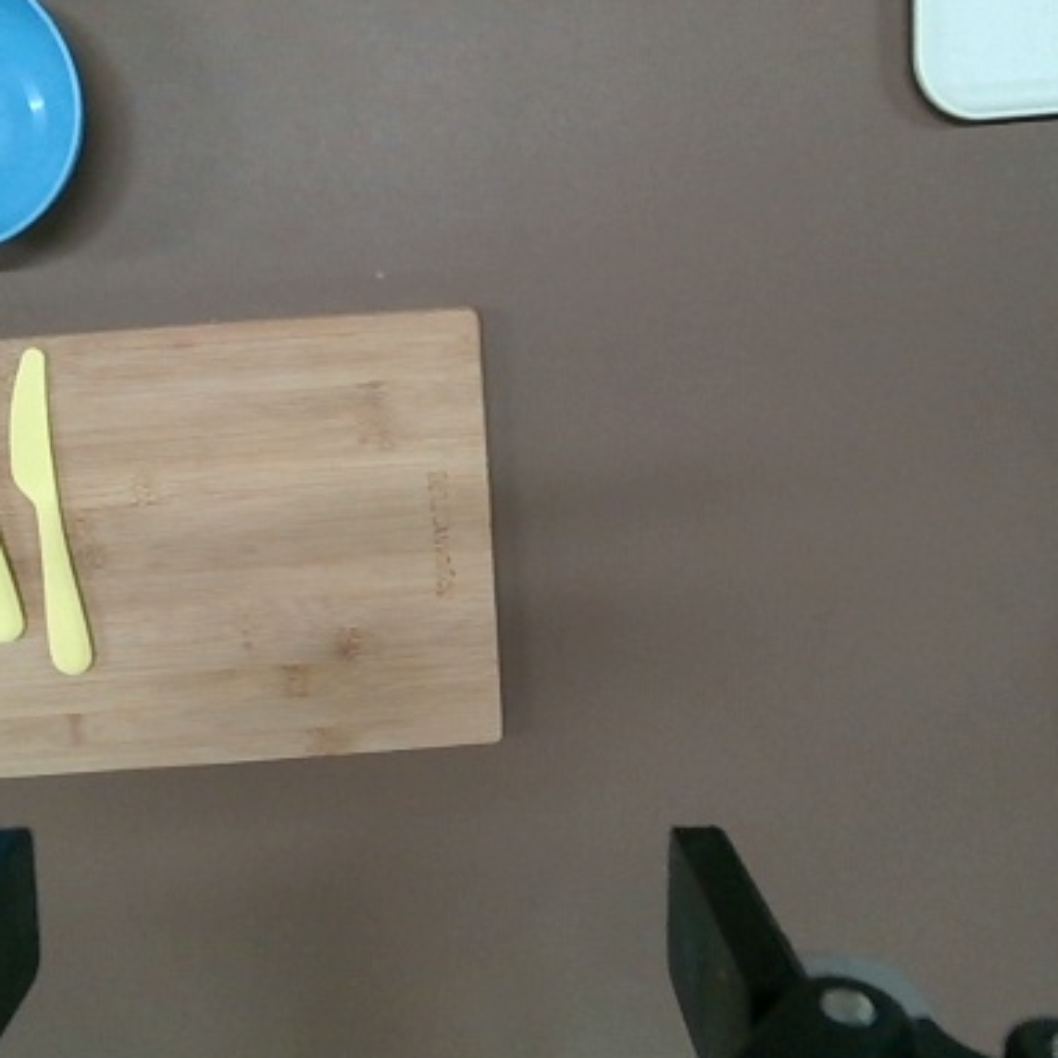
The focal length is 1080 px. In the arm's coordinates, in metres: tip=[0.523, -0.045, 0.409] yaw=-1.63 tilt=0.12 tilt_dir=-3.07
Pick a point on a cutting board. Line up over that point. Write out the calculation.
Cutting board: at (195, 548)
Going straight down, the gripper lands at: (390, 409)
Offset right in the picture ≈ -0.104 m
Offset up in the picture ≈ -0.071 m
Picture right, in the arm's axes = (cos(yaw), sin(yaw)) = (cos(-1.63), sin(-1.63)) = (-0.059, -0.998)
Picture up, in the arm's axes = (-sin(yaw), cos(yaw)) = (0.998, -0.059)
Move = offset right * picture right + offset up * picture up = -0.104 * (-0.059, -0.998) + (-0.071) * (0.998, -0.059) = (-0.065, 0.108) m
New position = tip + move = (0.523, -0.045) + (-0.065, 0.108) = (0.458, 0.063) m
Distance to move = sqrt((-0.065)^2 + 0.108^2) = 0.126 m
Lined up to begin with (within 0.02 m)? 0.126 >= 0.02, so no
